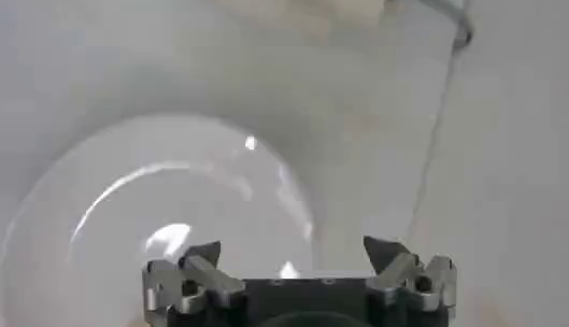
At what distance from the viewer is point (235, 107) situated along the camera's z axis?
40.8 centimetres

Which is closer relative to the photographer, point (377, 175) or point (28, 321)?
point (28, 321)

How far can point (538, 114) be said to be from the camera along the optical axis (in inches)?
19.27

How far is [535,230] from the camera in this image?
0.47 metres

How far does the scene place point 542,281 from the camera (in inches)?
18.33

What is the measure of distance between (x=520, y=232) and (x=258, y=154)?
362 mm

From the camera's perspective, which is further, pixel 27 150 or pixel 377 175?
pixel 377 175

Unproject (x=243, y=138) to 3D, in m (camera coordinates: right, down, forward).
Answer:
(-0.047, -0.029, 0.404)

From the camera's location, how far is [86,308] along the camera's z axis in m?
0.35

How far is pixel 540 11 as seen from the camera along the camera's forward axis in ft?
1.66

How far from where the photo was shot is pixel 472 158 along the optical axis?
49.5cm

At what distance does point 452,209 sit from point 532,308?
0.518ft

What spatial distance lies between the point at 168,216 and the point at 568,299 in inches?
20.98

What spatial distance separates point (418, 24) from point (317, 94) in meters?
0.20

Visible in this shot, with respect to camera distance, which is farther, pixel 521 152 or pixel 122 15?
pixel 521 152

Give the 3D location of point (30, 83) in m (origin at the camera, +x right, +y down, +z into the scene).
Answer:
(-0.240, -0.076, 0.323)

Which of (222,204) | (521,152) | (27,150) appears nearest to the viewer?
(27,150)

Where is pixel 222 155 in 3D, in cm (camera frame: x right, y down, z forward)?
(-7.1, -0.9, 39.5)

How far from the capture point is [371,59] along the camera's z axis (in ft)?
1.60

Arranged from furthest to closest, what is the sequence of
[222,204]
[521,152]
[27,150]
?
[521,152], [222,204], [27,150]

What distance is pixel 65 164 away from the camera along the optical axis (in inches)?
12.97

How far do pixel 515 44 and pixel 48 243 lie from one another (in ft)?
2.09

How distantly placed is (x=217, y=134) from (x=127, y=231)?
0.457 ft
